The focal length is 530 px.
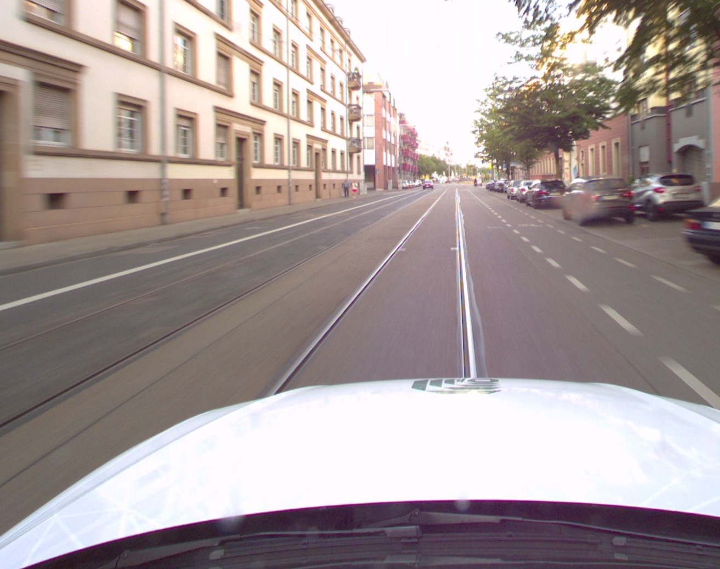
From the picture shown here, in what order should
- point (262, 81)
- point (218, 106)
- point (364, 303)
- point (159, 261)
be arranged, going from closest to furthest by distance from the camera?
point (364, 303) < point (159, 261) < point (218, 106) < point (262, 81)

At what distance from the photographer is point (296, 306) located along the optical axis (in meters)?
6.85

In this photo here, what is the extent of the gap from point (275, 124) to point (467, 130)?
3508 cm

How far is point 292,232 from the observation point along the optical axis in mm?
16983

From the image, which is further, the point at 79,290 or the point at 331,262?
the point at 331,262

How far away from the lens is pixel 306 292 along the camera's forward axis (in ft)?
25.2

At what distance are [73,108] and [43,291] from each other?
29.3ft

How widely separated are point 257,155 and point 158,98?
10368mm

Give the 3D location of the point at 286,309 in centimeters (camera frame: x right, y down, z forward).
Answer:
(-82, 26, 677)

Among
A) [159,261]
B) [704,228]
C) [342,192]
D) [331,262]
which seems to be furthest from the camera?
[342,192]

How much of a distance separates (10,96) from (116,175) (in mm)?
4274

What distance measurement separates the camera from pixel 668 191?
15.0m

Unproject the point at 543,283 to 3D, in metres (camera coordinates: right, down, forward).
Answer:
(2.69, 0.01, 7.56)

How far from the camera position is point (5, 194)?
547 inches

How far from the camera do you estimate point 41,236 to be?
14957 millimetres

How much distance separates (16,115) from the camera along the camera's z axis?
13702 mm

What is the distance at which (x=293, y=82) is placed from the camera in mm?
34107

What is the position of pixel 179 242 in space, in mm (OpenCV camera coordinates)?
(-4863, -1252, 15860)

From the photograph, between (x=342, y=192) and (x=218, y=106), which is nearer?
(x=218, y=106)

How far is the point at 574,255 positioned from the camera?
10272 millimetres

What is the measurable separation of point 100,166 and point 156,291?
10275mm

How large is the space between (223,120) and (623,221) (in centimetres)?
1769

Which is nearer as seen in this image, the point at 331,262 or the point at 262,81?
the point at 331,262
